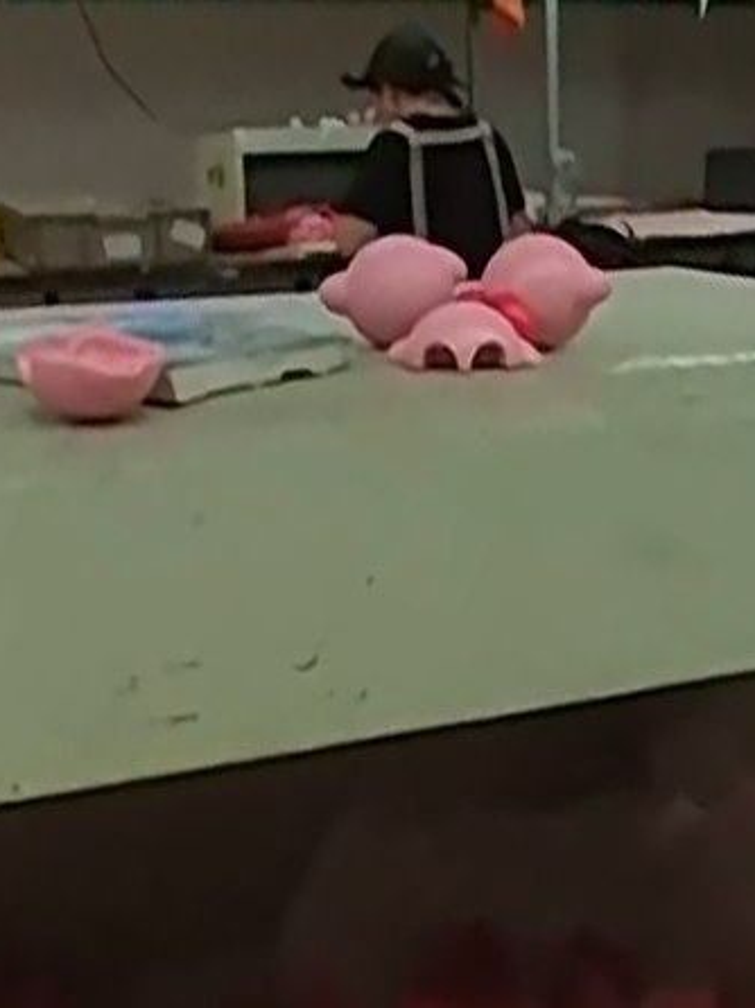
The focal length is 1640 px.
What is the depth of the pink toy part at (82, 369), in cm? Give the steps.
Endpoints: (16, 365), (165, 365)
Real size: about 3.1 cm
Size in pixels = 165 - 16 = 149 px
Depth = focal length * real size / size in pixels = 1640 * 3.1 / 149 = 34.1 cm
